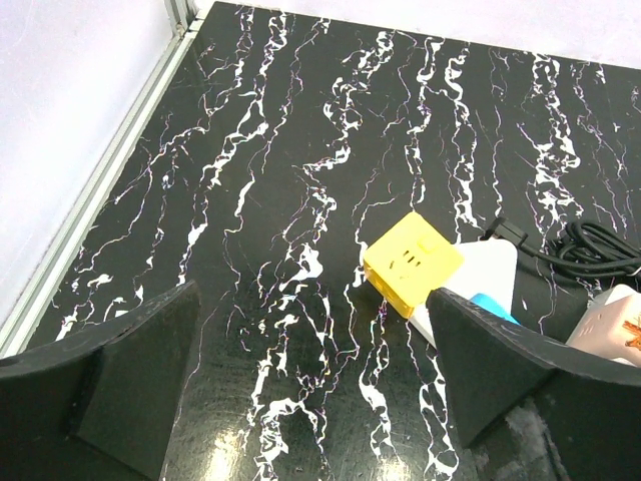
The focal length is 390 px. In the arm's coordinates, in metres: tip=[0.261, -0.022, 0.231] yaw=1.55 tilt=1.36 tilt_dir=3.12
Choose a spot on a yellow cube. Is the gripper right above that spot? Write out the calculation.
Yellow cube: pixel (413, 260)
Going straight down, the gripper lands at: (309, 386)
Error right in the image ~ 0.078 m
Error up in the image ~ 0.083 m
Image right, in the arm's axes = (cos(yaw), sin(yaw)) = (cos(1.55), sin(1.55)) = (0.021, 1.000)
Image up, in the arm's axes = (-sin(yaw), cos(yaw)) = (-1.000, 0.021)
Move = error right * image right + error up * image up = 0.078 * (0.021, 1.000) + 0.083 * (-1.000, 0.021) = (-0.081, 0.080) m
Goal = tip + move = (0.261, -0.022) + (-0.081, 0.080) = (0.180, 0.058) m
Length of the move = sqrt((-0.081)**2 + 0.080**2) = 0.114 m
Lined up (within 0.02 m)? 0.114 >= 0.02, so no
